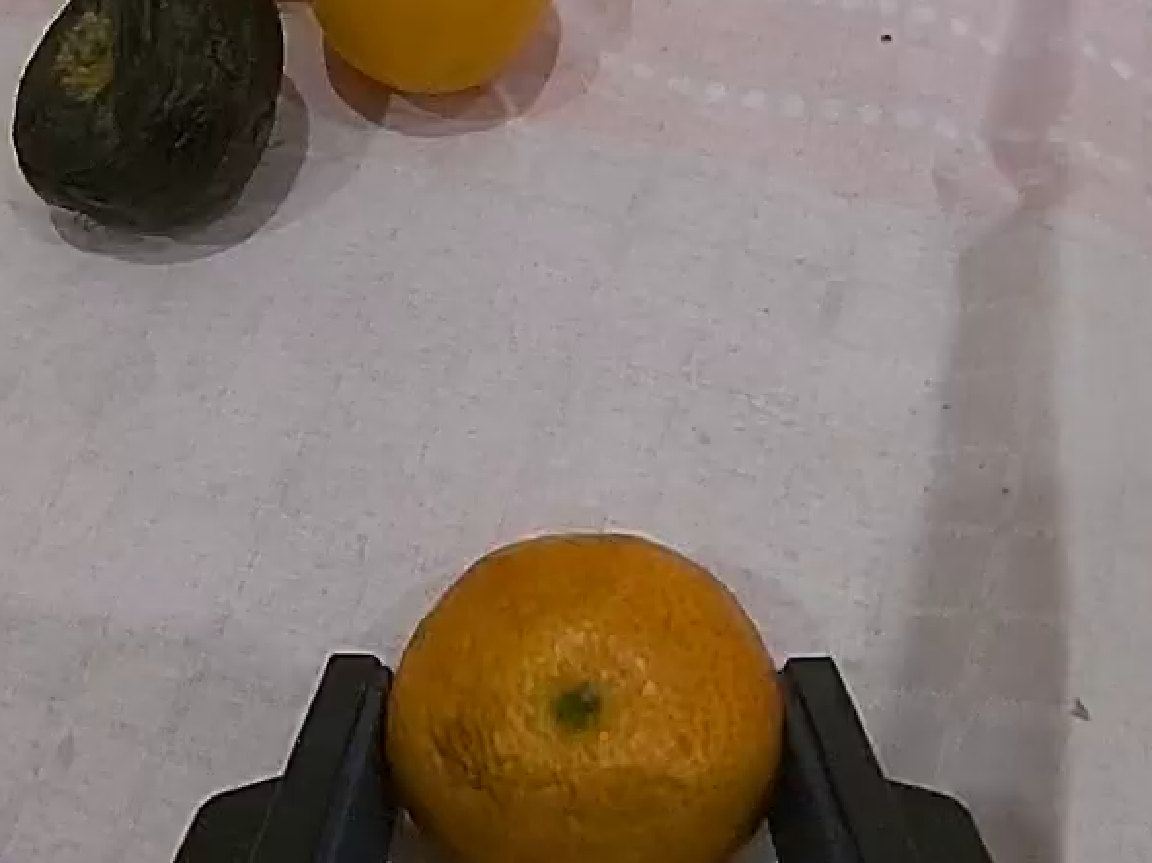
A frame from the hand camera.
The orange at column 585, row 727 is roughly 4 cm across.
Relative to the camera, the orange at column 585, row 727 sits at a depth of 10 cm.
